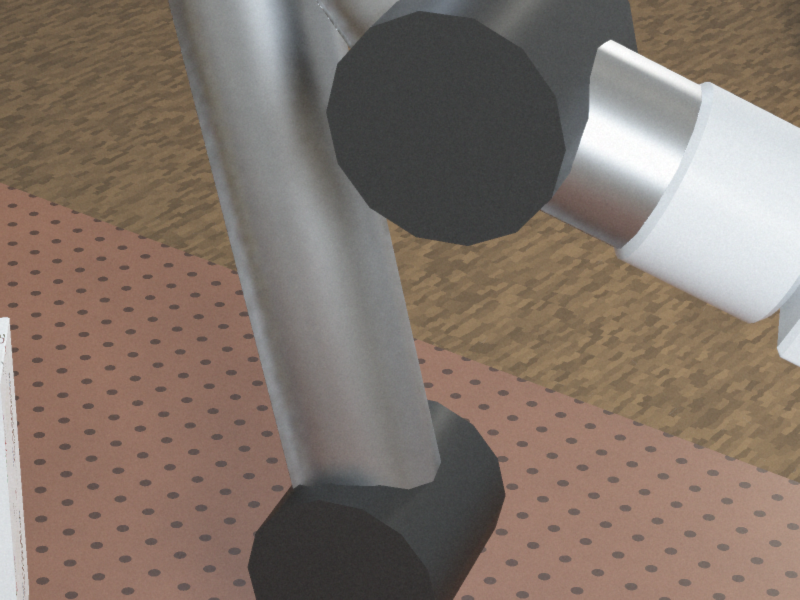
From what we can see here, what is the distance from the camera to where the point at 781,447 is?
256.8cm

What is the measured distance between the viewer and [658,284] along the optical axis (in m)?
2.908

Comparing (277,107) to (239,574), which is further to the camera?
(239,574)

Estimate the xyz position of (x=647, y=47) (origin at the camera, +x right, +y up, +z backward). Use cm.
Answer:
(39.4, 40.1, -361.6)

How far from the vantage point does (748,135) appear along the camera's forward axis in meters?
0.807

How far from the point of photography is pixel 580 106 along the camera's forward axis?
30.97 inches

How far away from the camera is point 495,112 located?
77.4cm

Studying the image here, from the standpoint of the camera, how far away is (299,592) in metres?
0.986

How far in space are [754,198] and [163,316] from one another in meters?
0.760

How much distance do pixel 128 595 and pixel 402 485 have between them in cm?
30.6

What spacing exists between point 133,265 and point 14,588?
1.480ft

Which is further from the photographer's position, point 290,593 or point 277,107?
point 290,593

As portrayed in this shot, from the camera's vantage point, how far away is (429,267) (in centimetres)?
293.8

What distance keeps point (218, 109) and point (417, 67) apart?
0.502ft

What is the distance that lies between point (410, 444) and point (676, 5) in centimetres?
289.7

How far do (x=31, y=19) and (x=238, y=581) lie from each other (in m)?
2.556

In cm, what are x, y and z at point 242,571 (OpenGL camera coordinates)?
(-8.7, -14.9, -125.1)

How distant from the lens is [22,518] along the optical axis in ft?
3.935

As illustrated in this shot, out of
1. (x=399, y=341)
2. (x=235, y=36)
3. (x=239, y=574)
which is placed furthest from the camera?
(x=239, y=574)

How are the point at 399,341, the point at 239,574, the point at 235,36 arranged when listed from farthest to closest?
the point at 239,574 → the point at 399,341 → the point at 235,36

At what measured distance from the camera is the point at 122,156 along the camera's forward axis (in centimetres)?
321.9

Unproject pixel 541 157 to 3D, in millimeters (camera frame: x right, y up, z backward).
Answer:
(48, 49, -776)
